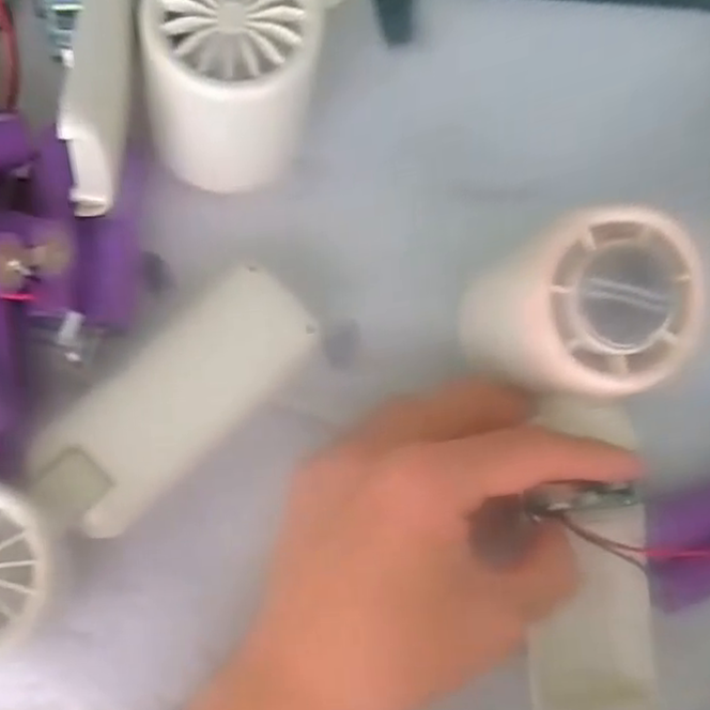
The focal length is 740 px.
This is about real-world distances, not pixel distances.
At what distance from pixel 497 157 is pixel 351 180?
0.058m

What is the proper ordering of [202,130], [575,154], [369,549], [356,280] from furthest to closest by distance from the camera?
[575,154] > [356,280] > [202,130] > [369,549]

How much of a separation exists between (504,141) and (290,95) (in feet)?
0.333

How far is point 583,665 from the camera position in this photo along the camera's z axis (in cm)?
25.8

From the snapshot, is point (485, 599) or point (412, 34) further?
point (412, 34)

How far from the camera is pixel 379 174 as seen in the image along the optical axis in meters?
0.298

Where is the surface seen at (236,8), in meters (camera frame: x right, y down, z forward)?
(-0.039, -0.100, 0.246)

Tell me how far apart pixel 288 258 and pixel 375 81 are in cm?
7.3

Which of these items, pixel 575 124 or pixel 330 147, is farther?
pixel 575 124

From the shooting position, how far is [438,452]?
217 mm

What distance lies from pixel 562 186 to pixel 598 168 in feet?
0.051

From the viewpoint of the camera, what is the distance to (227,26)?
243 millimetres

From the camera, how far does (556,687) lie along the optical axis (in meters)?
0.254

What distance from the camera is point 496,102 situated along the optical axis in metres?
0.321

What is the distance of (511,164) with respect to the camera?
0.316 m

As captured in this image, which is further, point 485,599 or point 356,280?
point 356,280

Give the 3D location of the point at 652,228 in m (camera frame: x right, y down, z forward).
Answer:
(0.083, -0.032, 0.249)

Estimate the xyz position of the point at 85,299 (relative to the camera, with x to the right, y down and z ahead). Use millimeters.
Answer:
(-94, -18, 251)

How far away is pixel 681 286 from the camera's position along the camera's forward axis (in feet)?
0.821

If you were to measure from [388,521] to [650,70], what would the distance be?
8.51 inches

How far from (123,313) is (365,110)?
0.385 feet

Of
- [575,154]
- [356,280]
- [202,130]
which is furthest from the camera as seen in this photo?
[575,154]

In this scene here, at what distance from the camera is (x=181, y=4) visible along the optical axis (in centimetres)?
24.1
